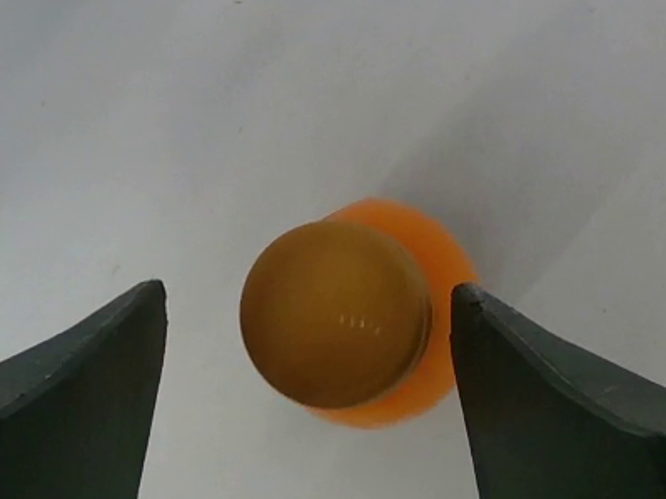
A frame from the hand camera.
What's the distance between point (322, 161) and point (267, 474) in cm? Number only. 12.3
What is the true 3D distance from point (144, 296) to point (94, 42) in cm? Number only. 19.7
Find the distance between point (281, 179) and the camera. (Unit: cm) Number only. 26.2
Which one is farther, camera-wise: point (539, 60) or point (144, 296)? point (539, 60)
Looking at this photo, what's the depth of point (267, 474) in cm? Number only. 25.1
Find the depth of point (87, 262). (Unit: cm) Number only. 27.5
Say whether point (94, 42) is located less than 40 cm from the camera that shot this. (Y/N) Y
